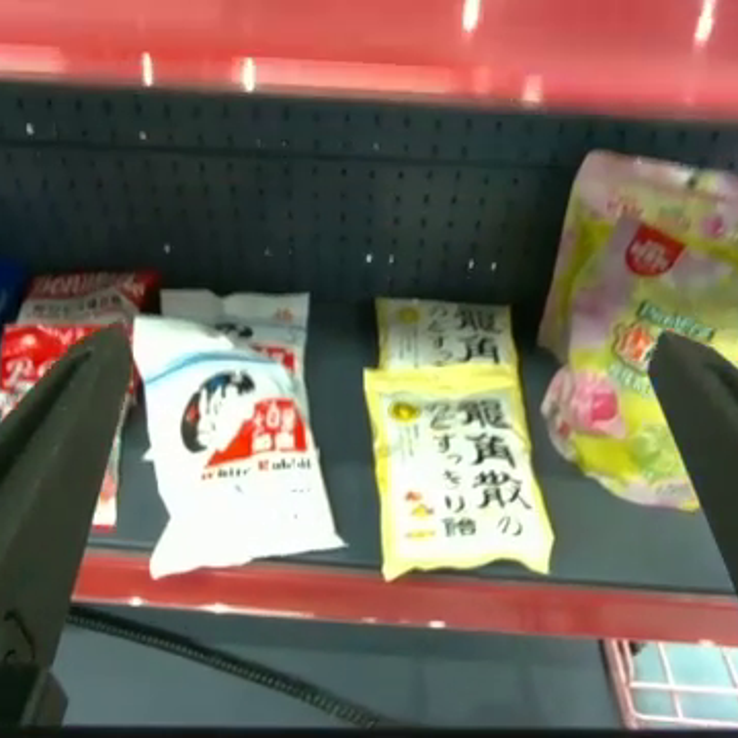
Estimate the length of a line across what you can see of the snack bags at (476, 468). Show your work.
Actual size ≈ 12.3 cm
Opposite edges: (378, 479), (531, 463)
Apparent size = sqrt((531 - 378)^2 + (479 - 463)^2) = 154 px
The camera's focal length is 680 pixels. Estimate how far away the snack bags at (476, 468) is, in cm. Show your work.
Distance = focal length * actual size / apparent size = 680 * 12.3 / 154 = 54.3 cm
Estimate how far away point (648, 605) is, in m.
0.499
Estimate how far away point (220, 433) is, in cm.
51.5
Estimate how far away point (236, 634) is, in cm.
82.4
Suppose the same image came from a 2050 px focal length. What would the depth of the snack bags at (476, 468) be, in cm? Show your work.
Distance = focal length * actual size / apparent size = 2050 * 12.3 / 154 = 163.7 cm
